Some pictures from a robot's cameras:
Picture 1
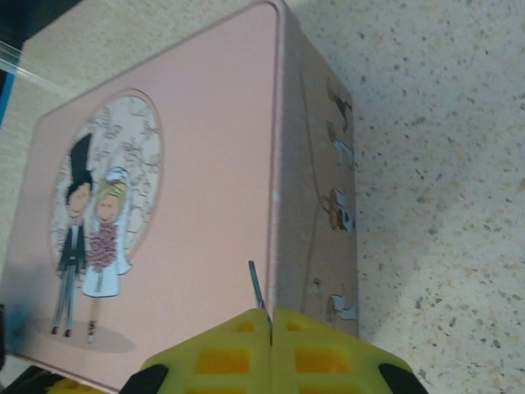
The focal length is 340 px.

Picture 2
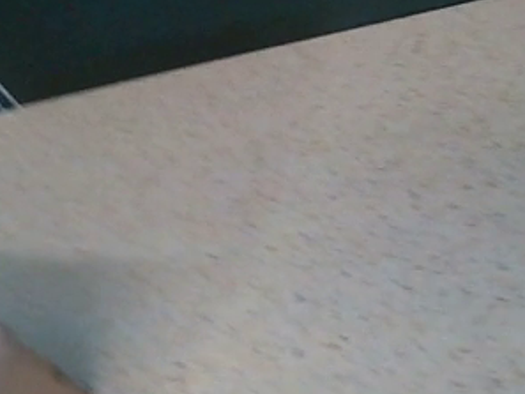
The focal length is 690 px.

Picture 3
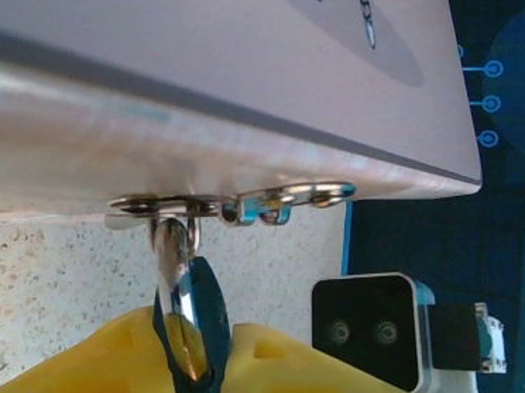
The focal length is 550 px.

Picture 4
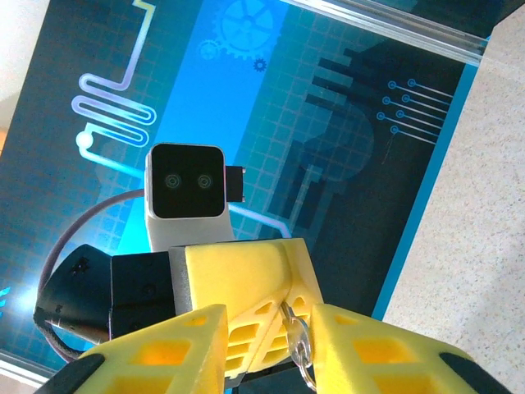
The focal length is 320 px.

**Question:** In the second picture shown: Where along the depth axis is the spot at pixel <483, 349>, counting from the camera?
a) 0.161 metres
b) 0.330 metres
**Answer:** b

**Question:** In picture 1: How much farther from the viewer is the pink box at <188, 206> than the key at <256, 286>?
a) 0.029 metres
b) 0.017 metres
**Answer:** a

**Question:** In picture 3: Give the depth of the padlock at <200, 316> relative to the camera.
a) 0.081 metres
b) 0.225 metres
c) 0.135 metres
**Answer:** a

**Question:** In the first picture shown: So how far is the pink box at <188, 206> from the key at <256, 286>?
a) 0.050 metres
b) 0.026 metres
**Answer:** a

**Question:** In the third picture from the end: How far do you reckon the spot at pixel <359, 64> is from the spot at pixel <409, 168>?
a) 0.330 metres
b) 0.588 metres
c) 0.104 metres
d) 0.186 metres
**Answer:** c

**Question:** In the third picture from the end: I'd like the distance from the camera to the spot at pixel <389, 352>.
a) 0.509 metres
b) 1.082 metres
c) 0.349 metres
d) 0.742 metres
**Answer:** c

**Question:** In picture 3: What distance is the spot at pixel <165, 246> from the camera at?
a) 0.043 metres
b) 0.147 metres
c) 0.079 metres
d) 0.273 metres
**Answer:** c

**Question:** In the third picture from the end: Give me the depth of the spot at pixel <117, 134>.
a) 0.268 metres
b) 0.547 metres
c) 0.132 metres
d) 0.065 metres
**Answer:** b

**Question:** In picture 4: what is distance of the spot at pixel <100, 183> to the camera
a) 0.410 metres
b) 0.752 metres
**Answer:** b

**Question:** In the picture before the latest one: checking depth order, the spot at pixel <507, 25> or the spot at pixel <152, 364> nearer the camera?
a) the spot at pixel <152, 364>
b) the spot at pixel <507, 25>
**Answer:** a

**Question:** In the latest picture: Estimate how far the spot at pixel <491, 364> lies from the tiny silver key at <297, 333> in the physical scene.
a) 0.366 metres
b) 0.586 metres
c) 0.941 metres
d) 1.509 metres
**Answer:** a

